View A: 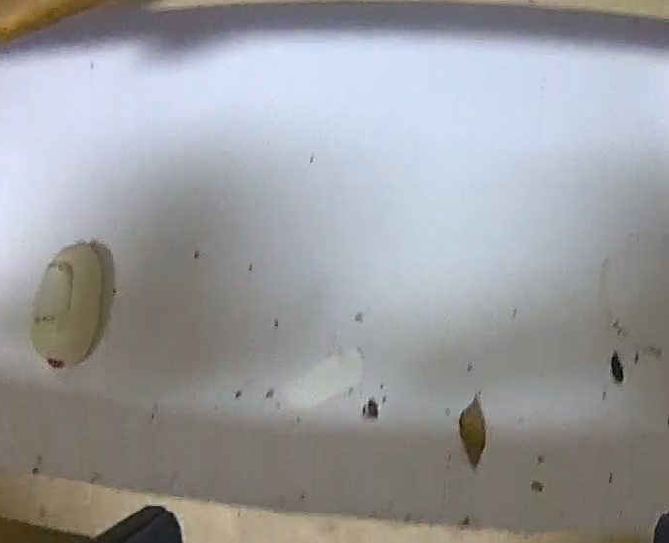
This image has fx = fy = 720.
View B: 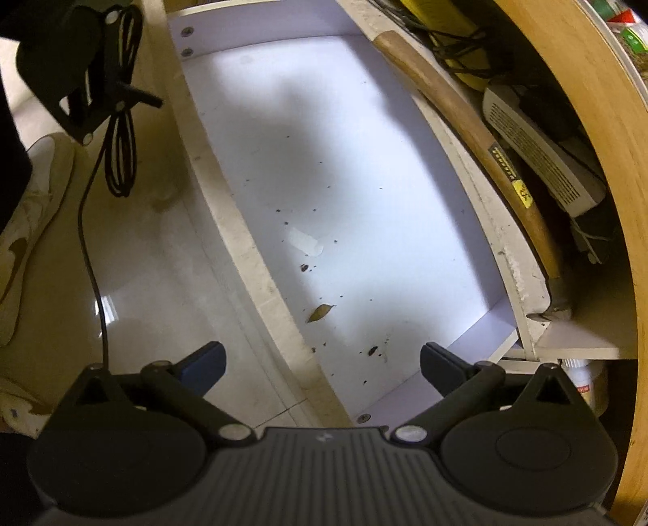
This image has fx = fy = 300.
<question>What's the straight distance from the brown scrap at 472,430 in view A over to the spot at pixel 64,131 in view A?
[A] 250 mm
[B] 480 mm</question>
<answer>[A]</answer>
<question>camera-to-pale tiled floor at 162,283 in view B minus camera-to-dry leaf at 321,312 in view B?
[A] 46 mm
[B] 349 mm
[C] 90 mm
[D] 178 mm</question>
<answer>[A]</answer>
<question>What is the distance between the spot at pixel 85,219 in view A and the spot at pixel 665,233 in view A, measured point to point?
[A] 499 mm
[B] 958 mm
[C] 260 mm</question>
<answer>[C]</answer>
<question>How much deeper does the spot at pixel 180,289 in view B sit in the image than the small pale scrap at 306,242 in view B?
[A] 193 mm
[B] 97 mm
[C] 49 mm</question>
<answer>[C]</answer>
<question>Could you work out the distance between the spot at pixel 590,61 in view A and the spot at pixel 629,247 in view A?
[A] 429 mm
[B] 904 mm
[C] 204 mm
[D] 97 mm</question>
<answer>[D]</answer>
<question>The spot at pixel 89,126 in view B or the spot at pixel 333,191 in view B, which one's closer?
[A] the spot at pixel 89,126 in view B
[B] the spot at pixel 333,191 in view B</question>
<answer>[A]</answer>
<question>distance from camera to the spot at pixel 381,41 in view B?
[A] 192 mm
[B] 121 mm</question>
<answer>[A]</answer>
